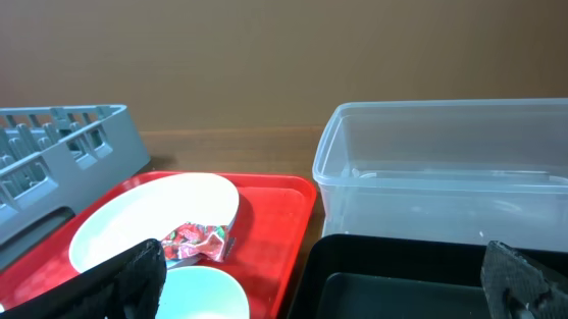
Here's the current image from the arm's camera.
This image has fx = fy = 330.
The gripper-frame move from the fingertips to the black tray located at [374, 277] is five centimetres right, eighteen centimetres down and fifteen centimetres forward.
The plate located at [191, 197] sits thirty-nine centimetres from the gripper's fingertips.
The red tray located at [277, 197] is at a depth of forty-three centimetres.
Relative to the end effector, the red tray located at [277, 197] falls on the left.
